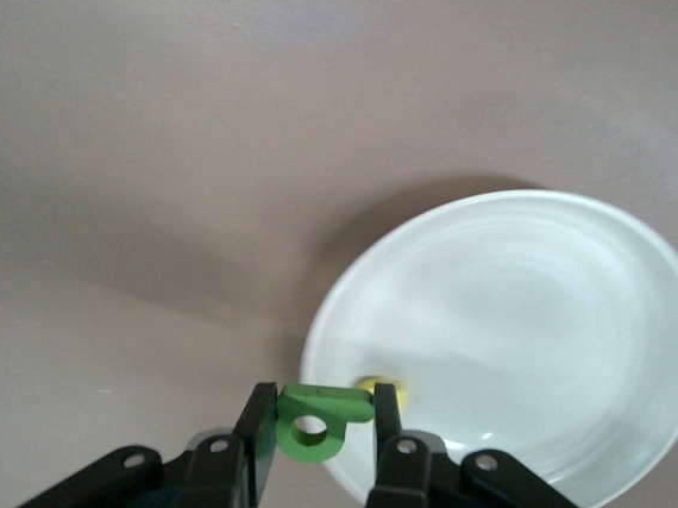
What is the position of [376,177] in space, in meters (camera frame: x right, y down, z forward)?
(0.018, -0.036, 0.216)

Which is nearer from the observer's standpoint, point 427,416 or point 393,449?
point 393,449

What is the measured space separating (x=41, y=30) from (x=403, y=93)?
0.523 feet

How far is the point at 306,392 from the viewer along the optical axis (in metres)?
0.155

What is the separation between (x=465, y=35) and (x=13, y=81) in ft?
0.659

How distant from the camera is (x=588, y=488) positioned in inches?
10.01

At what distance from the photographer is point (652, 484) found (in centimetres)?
27.3

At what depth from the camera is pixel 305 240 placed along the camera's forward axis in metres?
0.228

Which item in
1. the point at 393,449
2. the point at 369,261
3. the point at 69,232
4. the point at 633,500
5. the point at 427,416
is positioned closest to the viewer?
the point at 393,449

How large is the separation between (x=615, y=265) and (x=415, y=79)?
13.1 cm

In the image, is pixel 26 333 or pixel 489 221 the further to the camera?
pixel 26 333

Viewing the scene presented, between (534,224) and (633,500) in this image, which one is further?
(633,500)

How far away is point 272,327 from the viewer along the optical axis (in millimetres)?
243

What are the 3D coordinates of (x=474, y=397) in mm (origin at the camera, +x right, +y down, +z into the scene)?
(74, 78, 249)

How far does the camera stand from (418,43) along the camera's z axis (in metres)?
0.197

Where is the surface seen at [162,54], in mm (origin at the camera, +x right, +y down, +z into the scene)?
(-77, -88, 202)

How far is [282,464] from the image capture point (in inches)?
10.72

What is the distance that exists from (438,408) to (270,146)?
164 millimetres

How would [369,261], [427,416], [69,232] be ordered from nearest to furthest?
[369,261]
[69,232]
[427,416]

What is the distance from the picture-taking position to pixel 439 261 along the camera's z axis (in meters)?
0.222

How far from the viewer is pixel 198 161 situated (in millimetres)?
216

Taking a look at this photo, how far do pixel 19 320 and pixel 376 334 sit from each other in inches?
7.33

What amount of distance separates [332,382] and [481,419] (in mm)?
87
